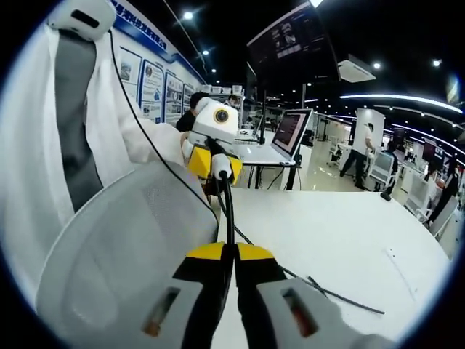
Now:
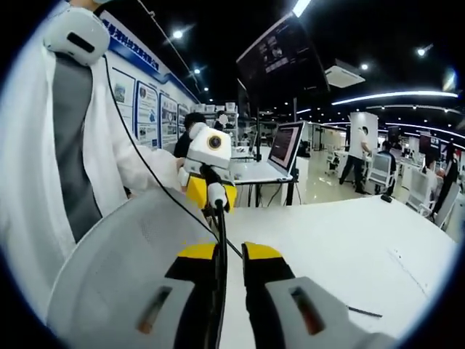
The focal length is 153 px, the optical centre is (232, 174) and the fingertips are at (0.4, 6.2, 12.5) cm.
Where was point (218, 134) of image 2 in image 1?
[225, 109]
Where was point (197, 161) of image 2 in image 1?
[202, 134]
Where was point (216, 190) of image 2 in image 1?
[221, 160]
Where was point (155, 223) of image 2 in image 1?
[155, 196]
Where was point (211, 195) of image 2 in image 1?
[215, 165]
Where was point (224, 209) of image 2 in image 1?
[228, 180]
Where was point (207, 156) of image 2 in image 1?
[213, 130]
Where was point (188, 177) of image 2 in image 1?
[192, 148]
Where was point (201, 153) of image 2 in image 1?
[207, 126]
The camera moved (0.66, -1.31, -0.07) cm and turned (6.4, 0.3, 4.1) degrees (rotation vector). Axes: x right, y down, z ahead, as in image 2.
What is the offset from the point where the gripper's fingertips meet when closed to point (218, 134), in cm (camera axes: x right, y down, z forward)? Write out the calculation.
Match in image 1: (225, 109)
Lens distortion: small
With the camera's turn undone = (225, 109) rotated by (-6.4, -0.3, -4.1) degrees = (221, 129)
Parallax in y = 129 − 134 = -5 px, too small to triangulate
Depth by eye ≈ 27.2 cm
Right of the camera = (x − centre x) × depth ÷ focal length = (218 − 232) × 27.2 ÷ 153 = -2.5 cm
Down from the camera = (y − centre y) × depth ÷ focal length = (134 − 174) × 27.2 ÷ 153 = -7.1 cm
Offset = (right, down, depth) − fingertips = (-2.5, -7.1, 27.2) − (0.4, 6.2, 12.5) = (-2.9, -13.3, 14.7) cm
Is that point where the fingertips would close? no
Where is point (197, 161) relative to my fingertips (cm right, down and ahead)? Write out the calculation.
Match in image 1: (202, 134)
Lens distortion: small
With the camera's turn undone = (202, 134) rotated by (-6.4, -0.3, -4.1) degrees = (200, 154)
Parallax in y = 154 − 161 = -7 px, too small to triangulate
Depth by eye ≈ 25.5 cm
Right of the camera ≈ -6.0 cm
Down from the camera ≈ -2.3 cm
Offset = (right, down, depth) − fingertips = (-6.0, -2.3, 25.5) − (0.4, 6.2, 12.5) = (-6.4, -8.5, 13.0) cm
Is that point where the fingertips would close? no
